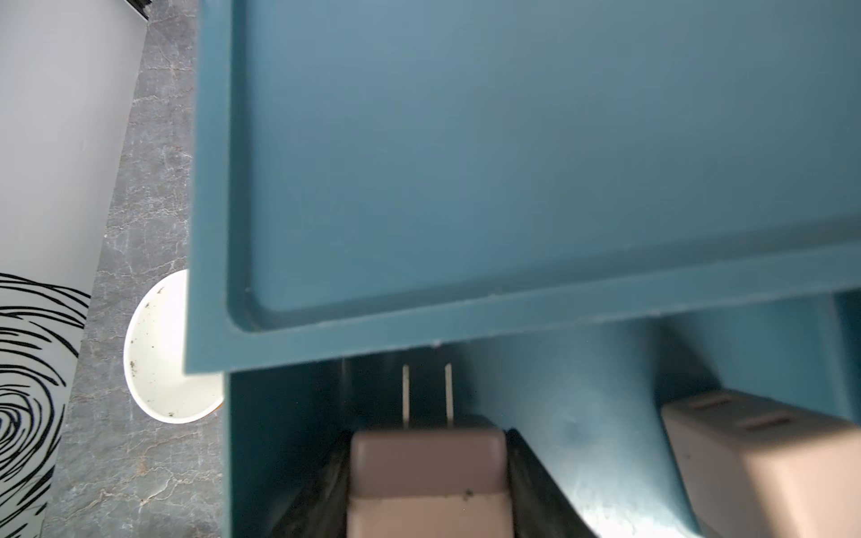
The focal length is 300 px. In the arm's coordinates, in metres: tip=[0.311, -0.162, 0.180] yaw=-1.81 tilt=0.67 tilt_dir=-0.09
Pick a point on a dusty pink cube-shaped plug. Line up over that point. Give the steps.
Dusty pink cube-shaped plug: at (427, 465)
Going straight down, the gripper lands at: (428, 442)
Error right in the image ≈ 0.002 m
Error up in the image ≈ 0.001 m
Image right, in the arm's axes = (cos(yaw), sin(yaw)) = (cos(-1.81), sin(-1.81)) = (-0.237, -0.972)
Image up, in the arm's axes = (-sin(yaw), cos(yaw)) = (0.972, -0.237)
Move = error right × image right + error up × image up = 0.002 × (-0.237, -0.972) + 0.001 × (0.972, -0.237) = (0.000, -0.002) m
Target = tip + move = (0.311, -0.162) + (0.000, -0.002) = (0.311, -0.164) m
Length of the move = √(0.000² + (-0.002)²) = 0.002 m
Already lined up (within 0.02 m)? 0.002 < 0.02, so yes
